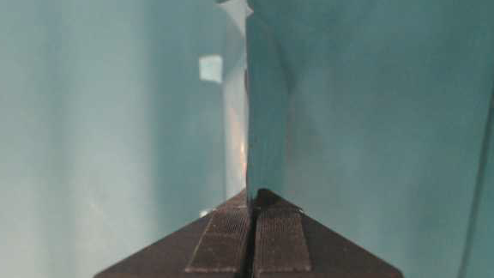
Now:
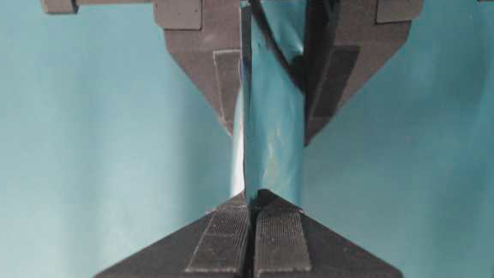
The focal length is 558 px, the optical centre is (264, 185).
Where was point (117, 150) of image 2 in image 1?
[87, 126]
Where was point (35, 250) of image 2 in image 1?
[11, 227]
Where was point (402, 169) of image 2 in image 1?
[373, 138]
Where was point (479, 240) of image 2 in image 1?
[453, 209]
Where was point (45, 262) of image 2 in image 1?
[21, 239]
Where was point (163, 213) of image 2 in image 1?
[136, 188]
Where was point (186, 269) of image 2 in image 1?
on the gripper
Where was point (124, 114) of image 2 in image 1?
[93, 89]
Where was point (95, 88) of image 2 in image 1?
[62, 64]
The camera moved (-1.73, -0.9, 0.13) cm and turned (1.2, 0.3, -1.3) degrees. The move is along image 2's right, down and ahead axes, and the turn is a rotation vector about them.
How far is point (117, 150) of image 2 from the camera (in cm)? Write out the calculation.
In image 1: (87, 126)
Lens distortion: small
With the camera's turn undone = (87, 126) rotated by (-1.2, -0.3, 1.3) degrees = (85, 134)
Parallax in x = 85 - 117 = -32 px
Pixels from centre = 85 - 264 = -179 px
Depth = (focal length · move right - pixels from centre · move ahead) / parallax = (558 · (-1.73) - (-179) · 0.13) / (-32) = (-965.34 - (-23.27)) / (-32) = -942.07 / (-32) = 29.4 cm
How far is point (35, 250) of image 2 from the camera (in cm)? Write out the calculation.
In image 1: (11, 227)
Lens distortion: small
With the camera's turn undone = (11, 227) rotated by (-1.2, -0.3, 1.3) degrees = (6, 233)
Parallax in x = 6 - 35 = -29 px
Pixels from centre = 6 - 264 = -258 px
Depth = (focal length · move right - pixels from centre · move ahead) / parallax = (558 · (-1.73) - (-258) · 0.13) / (-29) = (-965.34 - (-33.54)) / (-29) = -931.8 / (-29) = 32.1 cm
